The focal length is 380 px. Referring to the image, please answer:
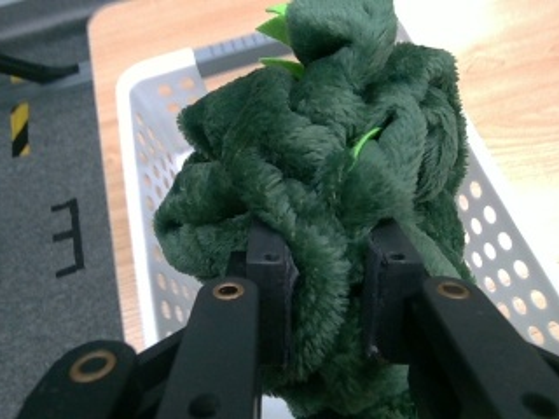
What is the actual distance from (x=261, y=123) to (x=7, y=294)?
1.054 m

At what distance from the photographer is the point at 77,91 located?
1110mm

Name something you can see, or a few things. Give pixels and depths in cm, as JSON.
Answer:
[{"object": "plush toy", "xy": [318, 164], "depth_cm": 8.5}, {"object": "basket", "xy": [510, 254], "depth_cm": 17.3}]

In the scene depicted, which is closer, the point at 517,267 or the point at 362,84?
the point at 362,84

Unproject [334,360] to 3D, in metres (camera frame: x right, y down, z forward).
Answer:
(0.013, 0.035, 0.087)

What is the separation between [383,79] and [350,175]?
2.6 cm

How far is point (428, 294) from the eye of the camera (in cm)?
7.1

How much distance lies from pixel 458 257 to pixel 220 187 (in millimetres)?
79

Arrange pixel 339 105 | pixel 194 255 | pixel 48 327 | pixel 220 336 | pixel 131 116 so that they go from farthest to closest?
pixel 48 327
pixel 131 116
pixel 194 255
pixel 339 105
pixel 220 336

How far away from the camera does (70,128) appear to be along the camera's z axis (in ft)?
3.480

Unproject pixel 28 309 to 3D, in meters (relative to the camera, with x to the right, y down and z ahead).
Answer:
(-0.587, 0.235, 0.874)

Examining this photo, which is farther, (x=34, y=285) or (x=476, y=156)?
(x=34, y=285)

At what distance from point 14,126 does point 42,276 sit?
485 mm

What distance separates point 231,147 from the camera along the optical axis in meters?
0.095

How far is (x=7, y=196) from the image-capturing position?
3.264 feet

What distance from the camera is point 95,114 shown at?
107.3 centimetres

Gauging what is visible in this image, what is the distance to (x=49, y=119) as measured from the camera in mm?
1079

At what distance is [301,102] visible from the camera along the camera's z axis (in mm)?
86
